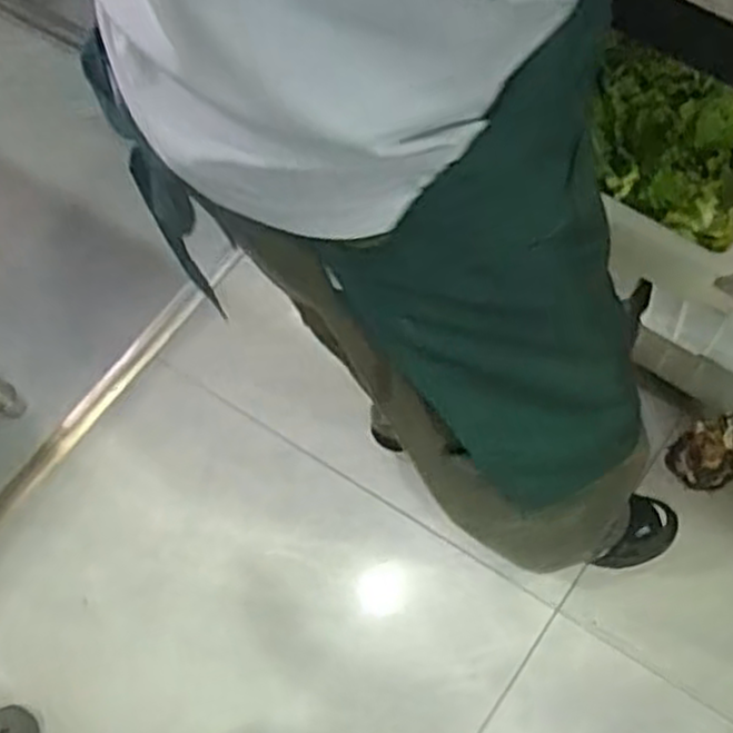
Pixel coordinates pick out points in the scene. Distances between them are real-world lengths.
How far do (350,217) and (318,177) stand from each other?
1.22 inches

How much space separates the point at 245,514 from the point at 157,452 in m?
0.18

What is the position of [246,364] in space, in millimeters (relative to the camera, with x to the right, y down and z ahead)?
(-184, 5, 1426)

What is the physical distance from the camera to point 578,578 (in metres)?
1.16

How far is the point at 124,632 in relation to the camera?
4.176 feet

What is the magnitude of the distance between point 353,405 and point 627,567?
0.49 metres

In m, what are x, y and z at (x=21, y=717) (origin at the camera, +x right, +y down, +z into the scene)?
(-0.482, 0.503, 1.238)

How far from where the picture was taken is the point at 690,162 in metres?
0.97

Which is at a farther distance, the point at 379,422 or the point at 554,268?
the point at 379,422

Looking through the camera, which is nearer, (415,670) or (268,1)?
(268,1)

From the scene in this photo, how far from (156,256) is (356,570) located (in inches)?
29.58

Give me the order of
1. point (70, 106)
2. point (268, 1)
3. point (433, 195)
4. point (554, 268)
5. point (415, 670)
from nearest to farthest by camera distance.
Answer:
point (268, 1) → point (433, 195) → point (554, 268) → point (415, 670) → point (70, 106)

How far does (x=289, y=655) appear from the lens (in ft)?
3.94

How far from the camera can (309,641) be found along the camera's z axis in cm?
120.8

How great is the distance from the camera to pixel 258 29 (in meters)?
0.40

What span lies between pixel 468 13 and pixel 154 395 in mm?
1153

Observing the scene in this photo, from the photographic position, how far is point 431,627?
1.17m

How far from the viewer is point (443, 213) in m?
0.46

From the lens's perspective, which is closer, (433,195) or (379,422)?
(433,195)

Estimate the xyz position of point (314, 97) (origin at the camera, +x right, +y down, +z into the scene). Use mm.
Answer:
(-19, -114, 400)

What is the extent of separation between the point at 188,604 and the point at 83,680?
175mm

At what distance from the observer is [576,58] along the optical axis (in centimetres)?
45.0

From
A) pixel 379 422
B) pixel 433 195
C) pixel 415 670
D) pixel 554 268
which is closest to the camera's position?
pixel 433 195
